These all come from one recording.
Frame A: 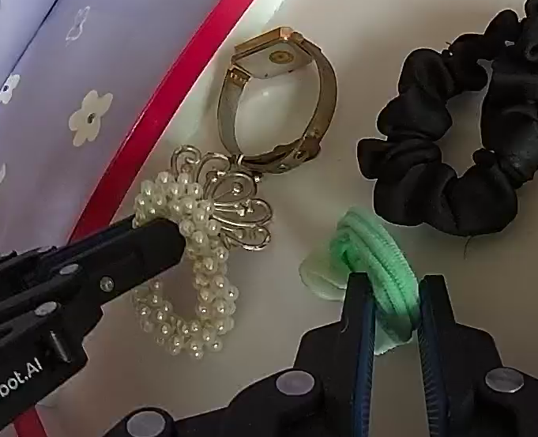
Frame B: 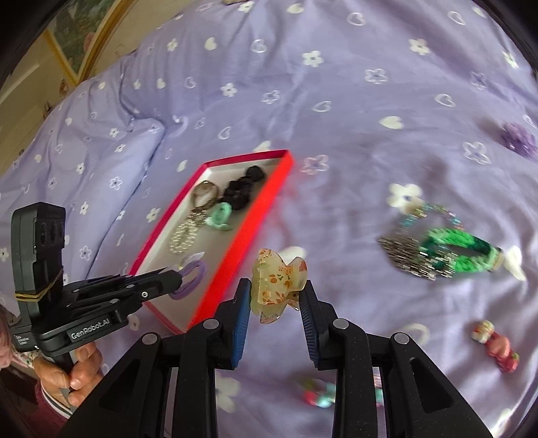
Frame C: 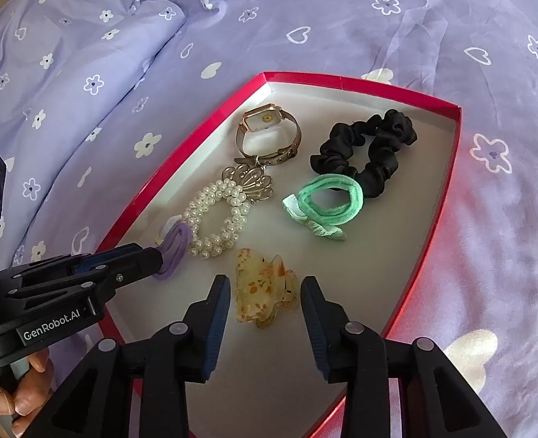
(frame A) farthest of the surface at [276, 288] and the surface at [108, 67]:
The surface at [108, 67]
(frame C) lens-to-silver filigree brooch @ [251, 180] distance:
8 inches
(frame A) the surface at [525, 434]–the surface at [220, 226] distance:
5 inches
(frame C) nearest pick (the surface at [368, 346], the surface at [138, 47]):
The surface at [368, 346]
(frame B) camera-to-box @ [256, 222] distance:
10 inches
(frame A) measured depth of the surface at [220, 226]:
7 inches
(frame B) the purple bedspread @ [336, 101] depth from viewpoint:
13 inches
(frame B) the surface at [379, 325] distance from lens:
5 inches
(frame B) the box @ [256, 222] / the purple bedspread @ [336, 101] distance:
11 inches
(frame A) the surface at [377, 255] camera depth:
5 inches
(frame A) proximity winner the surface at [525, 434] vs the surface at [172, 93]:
The surface at [525, 434]
